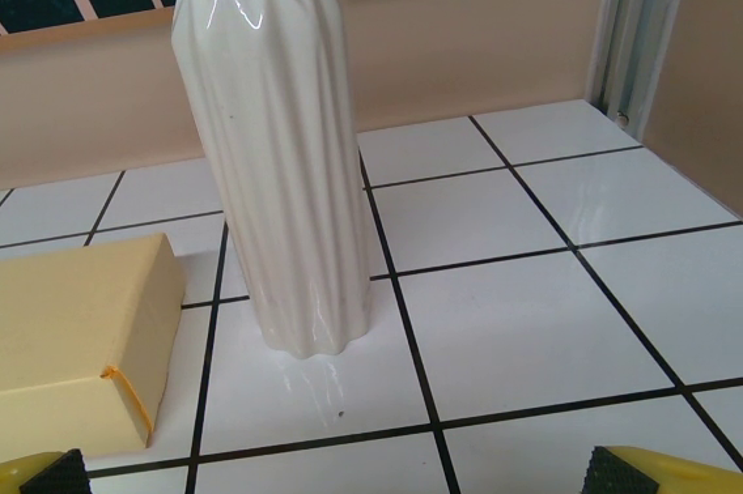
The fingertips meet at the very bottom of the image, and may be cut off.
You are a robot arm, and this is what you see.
sideways and vertical correction to aim the gripper at the white ribbed vase? Answer in a sentence. -> The horizontal and vertical correction to target the white ribbed vase is 1.8 centimetres to the left and 3.0 centimetres up.
What is the fingertip distance to the yellow box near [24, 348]? Answer in a sentence. -> The straight-line distance between the gripper tips and the yellow box is 17.7 centimetres.
What is the projected distance from the fingertips to the white ribbed vase along the approach direction? Answer in a sentence. -> The forward distance from the fingertips along the gripper's pointing direction to the white ribbed vase is 11.3 centimetres.
